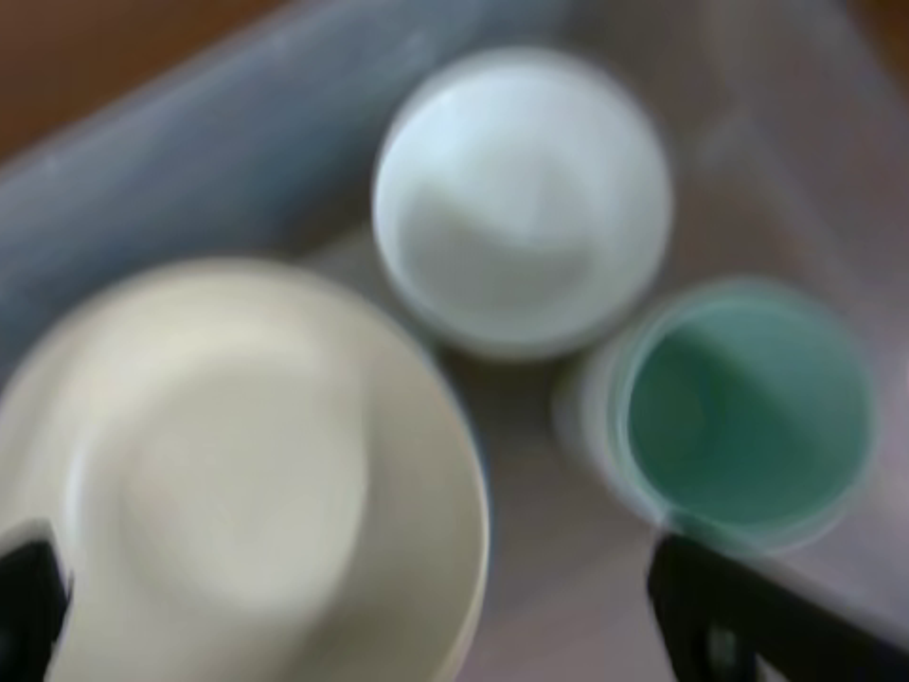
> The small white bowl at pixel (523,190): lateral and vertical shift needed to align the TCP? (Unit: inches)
3.0 in right / 0.3 in up
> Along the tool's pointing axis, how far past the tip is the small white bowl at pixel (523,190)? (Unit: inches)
8.8 in
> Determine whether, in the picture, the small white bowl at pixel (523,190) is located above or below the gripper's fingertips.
above
